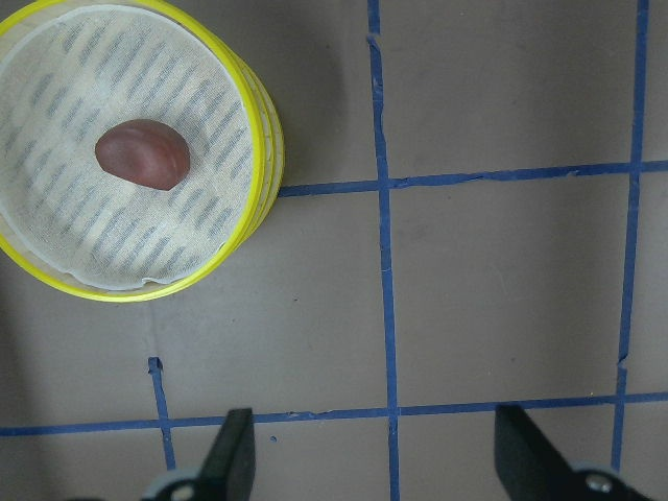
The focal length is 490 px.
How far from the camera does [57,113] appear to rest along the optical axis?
36.5 cm

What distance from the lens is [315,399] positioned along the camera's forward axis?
510 mm

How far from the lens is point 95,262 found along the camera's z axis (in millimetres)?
387

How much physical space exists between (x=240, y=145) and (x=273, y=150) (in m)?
0.033

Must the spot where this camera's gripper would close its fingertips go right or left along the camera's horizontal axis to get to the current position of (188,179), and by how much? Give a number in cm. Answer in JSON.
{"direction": "left", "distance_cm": 12.6}

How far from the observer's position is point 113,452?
53.1 centimetres

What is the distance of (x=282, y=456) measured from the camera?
52.5 centimetres

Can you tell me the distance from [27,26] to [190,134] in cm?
12.7

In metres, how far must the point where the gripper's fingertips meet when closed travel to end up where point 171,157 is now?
0.256

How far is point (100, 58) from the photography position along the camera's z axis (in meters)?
0.354

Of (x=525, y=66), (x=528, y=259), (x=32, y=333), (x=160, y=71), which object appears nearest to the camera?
(x=160, y=71)

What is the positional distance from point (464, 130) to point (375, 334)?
21.6 centimetres

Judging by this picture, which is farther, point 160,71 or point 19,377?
point 19,377

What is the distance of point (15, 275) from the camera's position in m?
0.491

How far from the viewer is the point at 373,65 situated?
0.438m

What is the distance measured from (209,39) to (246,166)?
0.092 meters

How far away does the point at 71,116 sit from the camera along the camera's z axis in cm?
36.6

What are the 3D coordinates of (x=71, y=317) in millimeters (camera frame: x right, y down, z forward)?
(-272, 69, 498)

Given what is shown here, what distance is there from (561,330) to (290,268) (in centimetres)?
27.8

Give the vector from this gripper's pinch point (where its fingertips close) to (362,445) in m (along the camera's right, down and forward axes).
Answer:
(0.017, 0.151, 0.360)

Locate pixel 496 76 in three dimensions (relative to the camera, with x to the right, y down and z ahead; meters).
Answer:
(0.144, -0.157, 0.437)

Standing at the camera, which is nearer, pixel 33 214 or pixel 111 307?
pixel 33 214

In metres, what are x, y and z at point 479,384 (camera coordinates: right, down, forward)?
(0.148, 0.139, 0.502)

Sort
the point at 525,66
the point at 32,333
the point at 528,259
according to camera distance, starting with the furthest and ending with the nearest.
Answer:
1. the point at 32,333
2. the point at 528,259
3. the point at 525,66

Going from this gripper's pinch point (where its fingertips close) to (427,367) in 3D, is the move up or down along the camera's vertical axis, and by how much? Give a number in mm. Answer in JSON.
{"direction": "down", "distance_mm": 63}

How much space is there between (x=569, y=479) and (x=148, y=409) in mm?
496

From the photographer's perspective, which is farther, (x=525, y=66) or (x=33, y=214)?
(x=525, y=66)
